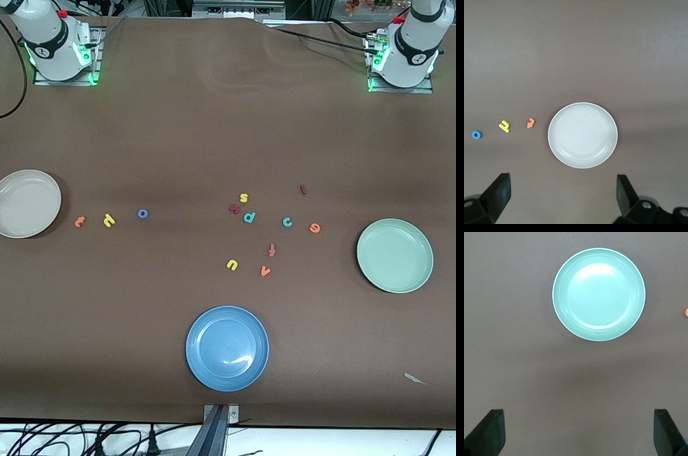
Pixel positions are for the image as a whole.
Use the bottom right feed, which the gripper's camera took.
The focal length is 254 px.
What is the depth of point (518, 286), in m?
0.556
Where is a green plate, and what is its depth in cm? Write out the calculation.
Location: (599, 294)
Edge pixels: (552, 294), (646, 294)
Size in the image = 646 - 552 = 94 px
Real size ≈ 19.8 cm
Distance = focal length · real size / size in the image = 254 · 19.8 / 94 = 53.5 cm
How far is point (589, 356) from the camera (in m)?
0.582
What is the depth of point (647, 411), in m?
0.604
